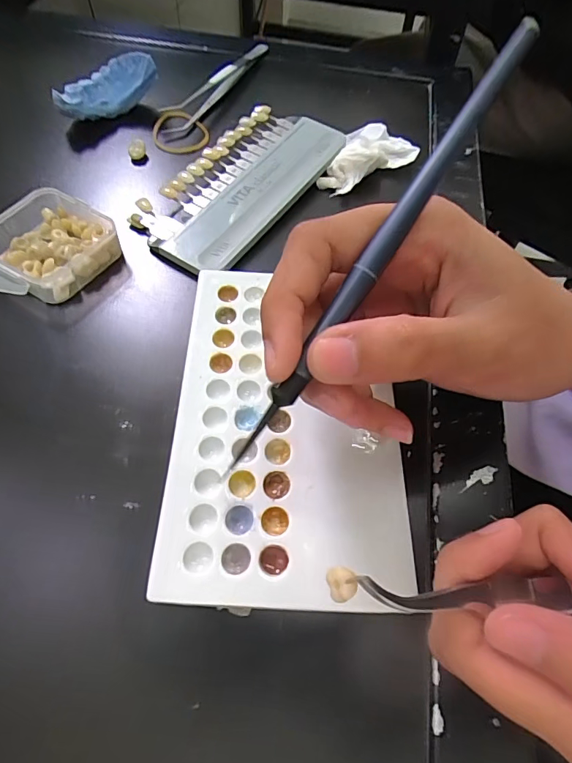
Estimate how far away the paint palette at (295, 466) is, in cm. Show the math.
Endpoints: (267, 272), (267, 609)
Real size ≈ 14.4 cm
Size in the image = 609 − 272 = 337 px
Focal length ≈ 430 px
Distance = focal length × real size / size in the image = 430 × 14.4 / 337 = 18.4 cm
